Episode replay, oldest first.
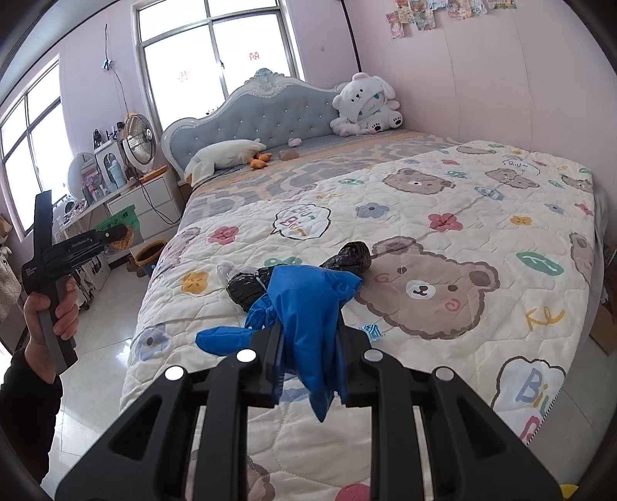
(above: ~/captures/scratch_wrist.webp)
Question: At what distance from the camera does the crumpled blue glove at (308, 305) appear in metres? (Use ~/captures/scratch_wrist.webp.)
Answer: Roughly 0.10 metres

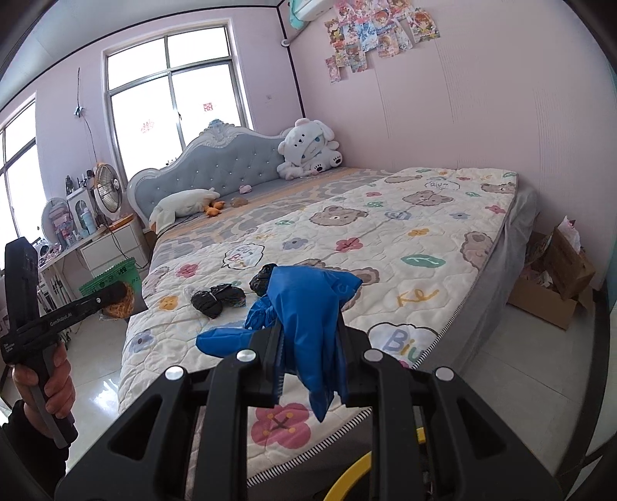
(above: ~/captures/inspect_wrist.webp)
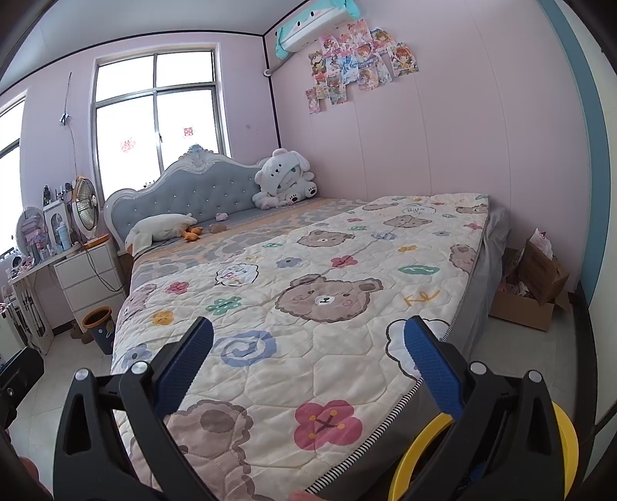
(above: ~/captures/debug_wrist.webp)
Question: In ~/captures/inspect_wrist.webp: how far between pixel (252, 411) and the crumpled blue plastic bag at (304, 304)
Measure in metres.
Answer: Roughly 0.27 metres

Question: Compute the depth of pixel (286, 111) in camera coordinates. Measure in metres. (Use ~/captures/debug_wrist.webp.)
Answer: Roughly 2.40 metres

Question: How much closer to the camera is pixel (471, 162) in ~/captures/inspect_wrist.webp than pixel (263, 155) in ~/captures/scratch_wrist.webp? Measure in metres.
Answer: 0.33 metres

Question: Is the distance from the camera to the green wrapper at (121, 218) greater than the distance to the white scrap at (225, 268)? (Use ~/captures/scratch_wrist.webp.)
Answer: No

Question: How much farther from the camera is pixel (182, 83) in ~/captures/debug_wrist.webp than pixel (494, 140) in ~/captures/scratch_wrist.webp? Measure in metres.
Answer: 0.78 metres

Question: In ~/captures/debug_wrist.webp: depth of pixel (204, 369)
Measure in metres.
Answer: Roughly 0.32 metres

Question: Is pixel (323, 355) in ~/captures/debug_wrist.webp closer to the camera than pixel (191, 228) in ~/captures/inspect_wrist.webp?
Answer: Yes

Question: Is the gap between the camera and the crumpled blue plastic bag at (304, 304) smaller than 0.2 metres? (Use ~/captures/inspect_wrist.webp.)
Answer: Yes

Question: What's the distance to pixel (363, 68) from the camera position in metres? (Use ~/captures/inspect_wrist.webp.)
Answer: Roughly 1.51 metres

